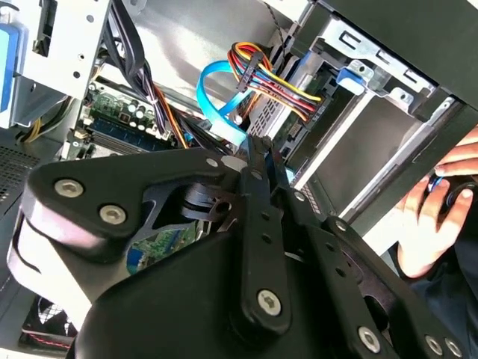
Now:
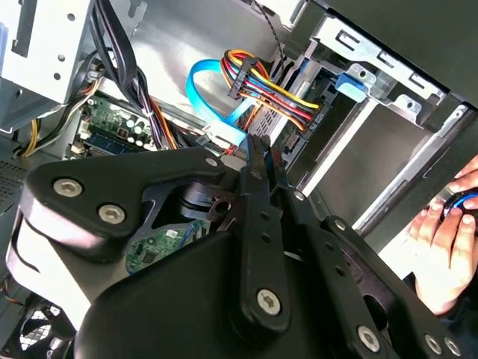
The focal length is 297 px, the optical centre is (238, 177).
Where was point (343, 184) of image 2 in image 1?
[338, 165]
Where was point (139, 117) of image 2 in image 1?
[140, 102]
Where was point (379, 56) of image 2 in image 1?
[378, 54]
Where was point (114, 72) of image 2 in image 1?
[120, 62]
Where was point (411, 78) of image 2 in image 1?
[405, 73]
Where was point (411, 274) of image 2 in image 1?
[397, 242]
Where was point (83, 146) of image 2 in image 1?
[86, 132]
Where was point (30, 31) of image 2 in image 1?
[50, 32]
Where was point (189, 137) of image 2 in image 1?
[190, 121]
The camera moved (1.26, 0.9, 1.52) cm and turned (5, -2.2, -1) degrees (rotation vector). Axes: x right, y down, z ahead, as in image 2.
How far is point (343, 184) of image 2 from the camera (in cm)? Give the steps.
Match in image 1: (338, 165)
Lens distortion: small
Without the rotation = (338, 165) rotated by (-5, 2.2, 1) degrees = (351, 193)
Shift in y = 193 - 184 = 9 px, too small to triangulate
Depth by eye ≈ 27.0 cm
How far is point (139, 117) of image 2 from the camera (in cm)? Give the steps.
Match in image 1: (140, 102)
Lens distortion: small
Without the rotation = (140, 102) rotated by (-5, 2.2, 1) degrees = (155, 128)
Shift in x = 155 - 139 = 16 px
Pixels from centre = 155 - 238 = -83 px
Depth = (focal length × move right - pixels from centre × move ahead) / shift = (297 × 1.26 - (-83) × 1.52) / 16 = (374.22 - (-126.16)) / 16 = 500.38 / 16 = 31.3 cm
